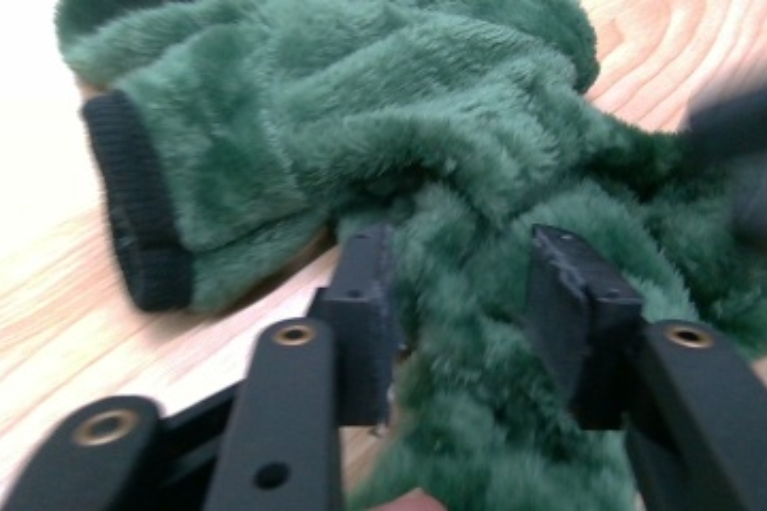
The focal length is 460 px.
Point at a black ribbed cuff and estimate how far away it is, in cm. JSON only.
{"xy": [133, 201], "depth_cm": 10.6}
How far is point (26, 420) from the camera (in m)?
0.10
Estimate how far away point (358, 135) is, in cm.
11.9
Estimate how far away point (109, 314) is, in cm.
11.1
